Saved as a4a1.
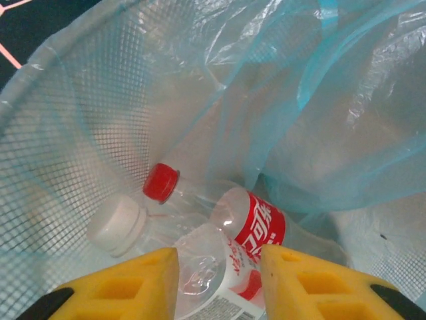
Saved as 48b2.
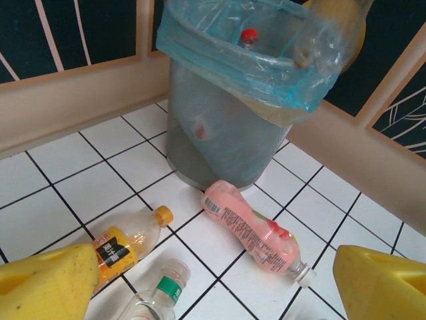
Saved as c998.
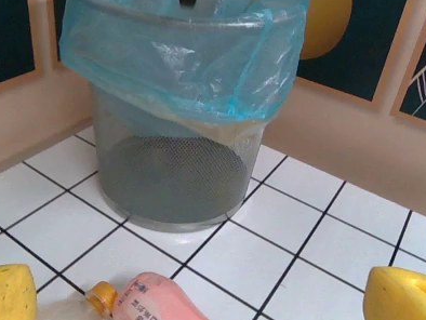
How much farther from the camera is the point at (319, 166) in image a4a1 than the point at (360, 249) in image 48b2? 0.129 m
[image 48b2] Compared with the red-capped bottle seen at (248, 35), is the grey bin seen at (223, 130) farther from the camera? No
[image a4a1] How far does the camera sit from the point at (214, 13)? 0.156 m
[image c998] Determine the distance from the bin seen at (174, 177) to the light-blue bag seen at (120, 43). 0.165 m
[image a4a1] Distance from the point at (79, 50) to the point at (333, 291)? 0.139 m
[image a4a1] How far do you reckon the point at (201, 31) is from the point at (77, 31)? 0.072 m
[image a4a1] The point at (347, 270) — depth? 0.069 m
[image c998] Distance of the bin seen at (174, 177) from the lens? 0.477 m
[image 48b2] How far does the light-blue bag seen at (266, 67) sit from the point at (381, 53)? 0.383 m
